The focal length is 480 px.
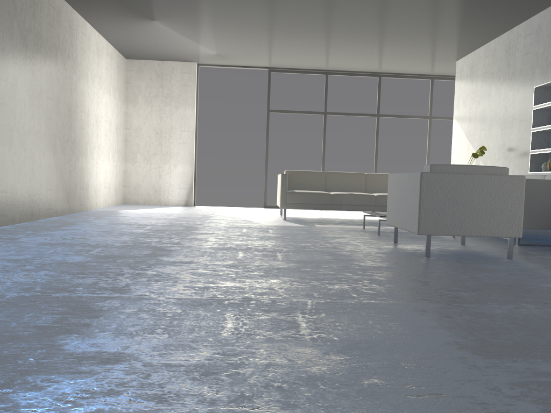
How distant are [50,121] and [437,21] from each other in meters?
4.65

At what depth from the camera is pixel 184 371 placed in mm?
1223

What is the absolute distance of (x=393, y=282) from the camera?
243 cm

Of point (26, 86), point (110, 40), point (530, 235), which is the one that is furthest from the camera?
point (110, 40)

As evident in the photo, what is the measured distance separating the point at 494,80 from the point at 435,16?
4.52 ft

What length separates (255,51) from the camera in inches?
293

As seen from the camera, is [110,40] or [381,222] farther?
[110,40]

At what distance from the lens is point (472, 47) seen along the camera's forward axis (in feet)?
22.3

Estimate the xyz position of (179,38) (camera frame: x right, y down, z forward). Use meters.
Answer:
(-1.39, -2.42, 6.89)

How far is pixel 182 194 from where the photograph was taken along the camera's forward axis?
8.36 metres

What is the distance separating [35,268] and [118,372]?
154cm

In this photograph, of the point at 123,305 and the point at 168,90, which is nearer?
the point at 123,305

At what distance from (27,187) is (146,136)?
3.69 metres

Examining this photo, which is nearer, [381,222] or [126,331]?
[126,331]

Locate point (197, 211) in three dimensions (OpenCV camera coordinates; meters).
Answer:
(-1.17, 0.08, 7.14)

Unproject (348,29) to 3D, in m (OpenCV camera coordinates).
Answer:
(0.96, -2.31, 6.22)

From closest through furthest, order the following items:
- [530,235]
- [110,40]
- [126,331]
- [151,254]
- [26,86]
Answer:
[126,331] → [151,254] → [26,86] → [530,235] → [110,40]

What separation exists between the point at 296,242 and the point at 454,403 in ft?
9.31

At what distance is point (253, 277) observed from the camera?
8.02 ft

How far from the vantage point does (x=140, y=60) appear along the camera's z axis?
26.9 ft

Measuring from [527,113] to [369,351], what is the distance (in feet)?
16.9

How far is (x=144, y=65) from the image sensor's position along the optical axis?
8.22 m

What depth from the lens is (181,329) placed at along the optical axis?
1562 mm
